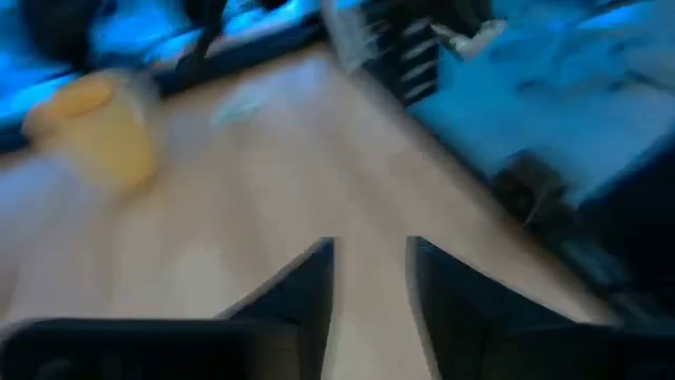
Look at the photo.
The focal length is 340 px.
| the spot at (101, 192) z distance from camera | 40.4 centimetres |
| the spot at (409, 175) z-depth | 34.1 centimetres |
| the spot at (251, 65) depth | 55.4 centimetres |
| camera-to-spot at (462, 186) distance | 32.3 centimetres |
| depth to the spot at (256, 309) | 6.2 centimetres |
